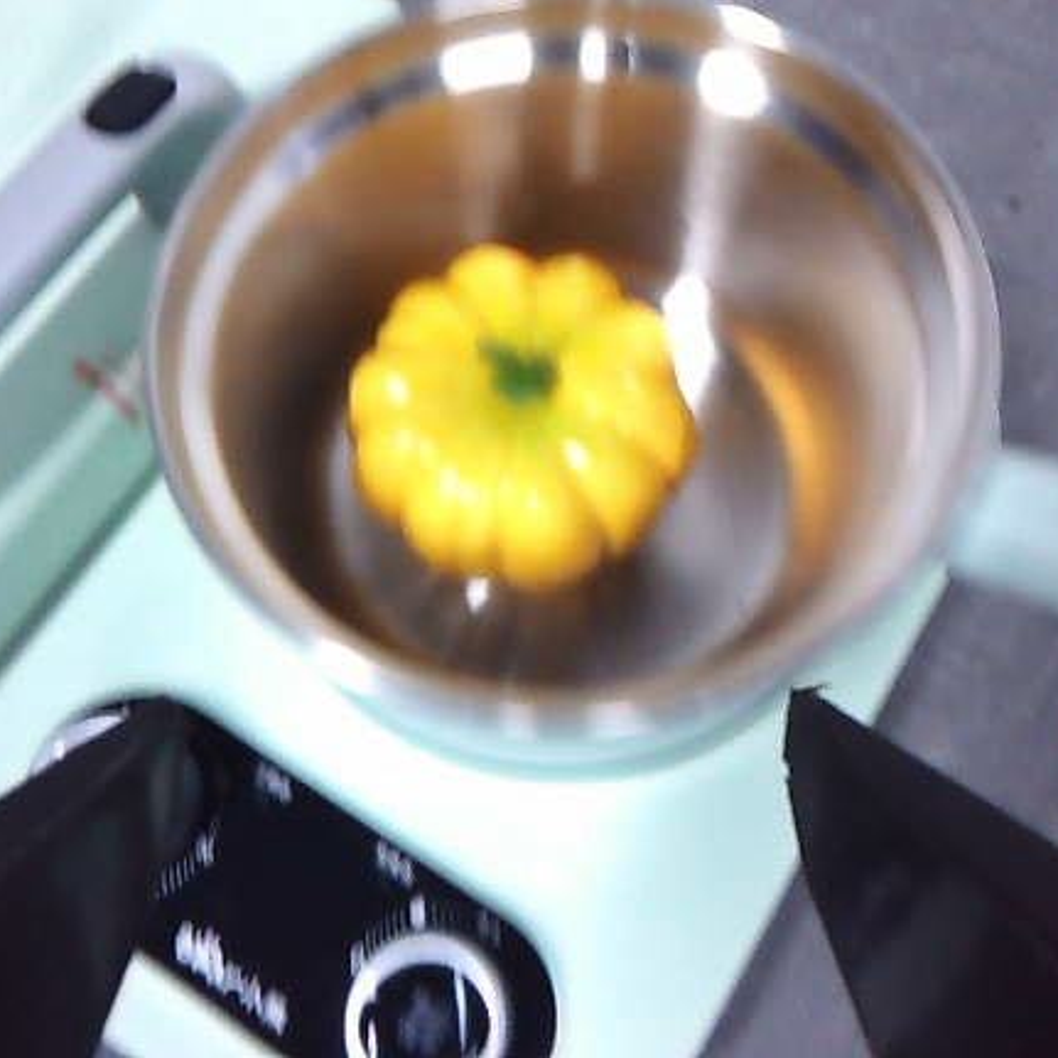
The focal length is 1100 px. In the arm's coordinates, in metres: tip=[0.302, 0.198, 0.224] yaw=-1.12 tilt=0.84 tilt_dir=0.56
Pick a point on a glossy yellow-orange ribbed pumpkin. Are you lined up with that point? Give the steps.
Glossy yellow-orange ribbed pumpkin: pixel (519, 408)
Going straight down, the gripper lands at: (554, 878)
Gap right in the image ≈ -0.002 m
Gap up in the image ≈ 0.088 m
Image right, in the arm's axes = (cos(yaw), sin(yaw)) = (cos(-1.12), sin(-1.12)) = (0.436, -0.900)
Image up, in the arm's axes = (-sin(yaw), cos(yaw)) = (0.900, 0.436)
Move = gap right · image right + gap up · image up = -0.002 · (0.436, -0.900) + 0.088 · (0.900, 0.436) = (0.078, 0.040) m
New position = tip + move = (0.302, 0.198) + (0.078, 0.040) = (0.380, 0.238) m
Distance to move = √(0.078² + 0.040²) = 0.088 m
Lined up (within 0.02 m)? 0.088 ≥ 0.02, so no
